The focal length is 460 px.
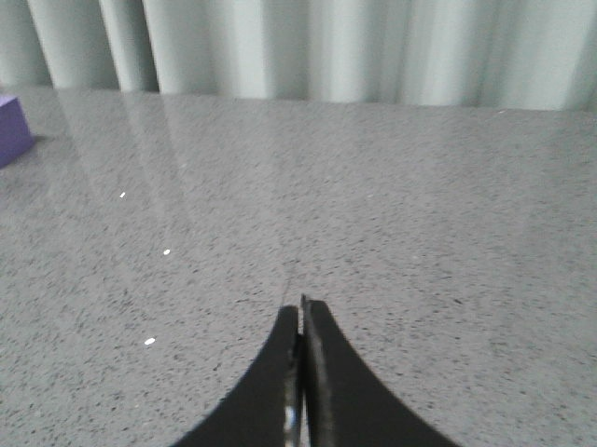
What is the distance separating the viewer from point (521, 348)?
29.3 cm

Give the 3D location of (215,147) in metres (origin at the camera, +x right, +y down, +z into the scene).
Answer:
(-0.094, -0.076, 0.538)

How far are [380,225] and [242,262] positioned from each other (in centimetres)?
12.5

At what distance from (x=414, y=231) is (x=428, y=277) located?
2.24 inches

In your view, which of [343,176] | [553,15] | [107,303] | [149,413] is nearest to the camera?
[149,413]

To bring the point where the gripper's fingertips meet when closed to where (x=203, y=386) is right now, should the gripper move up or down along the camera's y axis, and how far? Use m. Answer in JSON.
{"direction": "down", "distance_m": 0.073}

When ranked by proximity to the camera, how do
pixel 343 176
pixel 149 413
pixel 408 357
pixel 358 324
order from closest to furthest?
pixel 149 413 < pixel 408 357 < pixel 358 324 < pixel 343 176

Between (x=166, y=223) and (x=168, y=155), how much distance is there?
13.3 centimetres

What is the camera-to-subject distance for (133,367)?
0.290 meters

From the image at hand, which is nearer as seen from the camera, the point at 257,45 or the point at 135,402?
the point at 135,402

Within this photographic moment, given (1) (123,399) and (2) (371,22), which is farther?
(2) (371,22)

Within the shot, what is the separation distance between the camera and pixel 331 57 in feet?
2.054

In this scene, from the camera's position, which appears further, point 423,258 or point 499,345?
point 423,258

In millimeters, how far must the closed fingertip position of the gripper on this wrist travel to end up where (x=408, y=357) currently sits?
195

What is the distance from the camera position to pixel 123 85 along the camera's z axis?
2.289ft

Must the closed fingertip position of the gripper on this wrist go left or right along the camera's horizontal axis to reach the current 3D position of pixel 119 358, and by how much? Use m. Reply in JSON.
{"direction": "left", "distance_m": 0.115}

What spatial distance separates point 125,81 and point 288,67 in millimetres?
249

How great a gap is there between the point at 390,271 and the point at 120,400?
8.06 inches

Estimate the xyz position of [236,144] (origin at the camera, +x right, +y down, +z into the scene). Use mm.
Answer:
(-70, -80, 541)

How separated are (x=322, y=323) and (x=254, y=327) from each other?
0.223 m

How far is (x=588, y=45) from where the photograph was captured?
1.786 feet

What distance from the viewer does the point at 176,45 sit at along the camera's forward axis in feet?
2.135

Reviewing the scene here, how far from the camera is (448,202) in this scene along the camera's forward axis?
0.429m

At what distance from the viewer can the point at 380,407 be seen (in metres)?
0.070

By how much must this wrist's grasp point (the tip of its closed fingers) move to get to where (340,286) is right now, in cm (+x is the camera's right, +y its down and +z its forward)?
(3.1, 2.3, 22.6)

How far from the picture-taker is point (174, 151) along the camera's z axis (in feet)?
1.745

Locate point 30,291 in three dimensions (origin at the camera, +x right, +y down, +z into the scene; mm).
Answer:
(-200, 59, 350)
